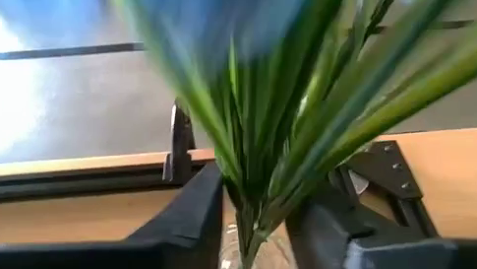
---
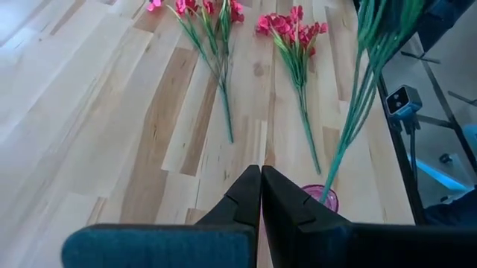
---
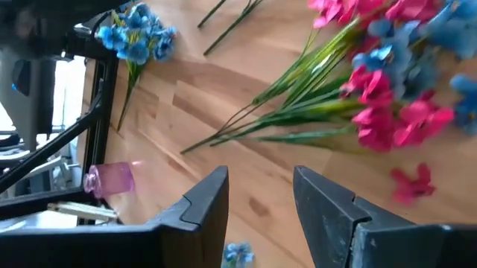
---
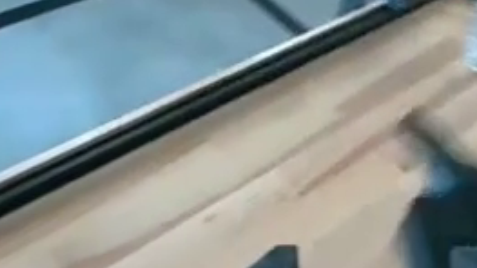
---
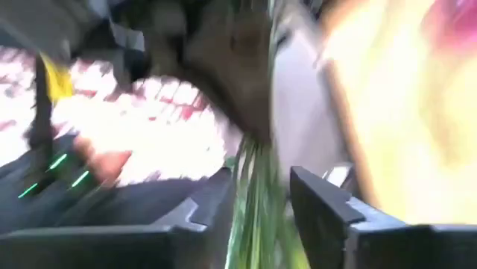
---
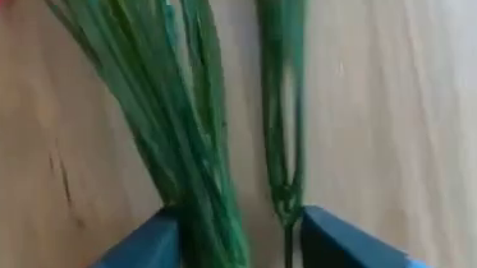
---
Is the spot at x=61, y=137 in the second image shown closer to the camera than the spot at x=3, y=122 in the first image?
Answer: yes
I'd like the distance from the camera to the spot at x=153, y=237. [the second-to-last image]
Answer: 0.04 metres
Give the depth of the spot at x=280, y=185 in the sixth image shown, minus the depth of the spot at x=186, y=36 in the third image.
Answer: -0.28 metres
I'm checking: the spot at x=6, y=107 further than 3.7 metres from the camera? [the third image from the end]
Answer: no
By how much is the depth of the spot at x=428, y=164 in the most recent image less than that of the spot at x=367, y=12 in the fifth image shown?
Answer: 0.30 metres
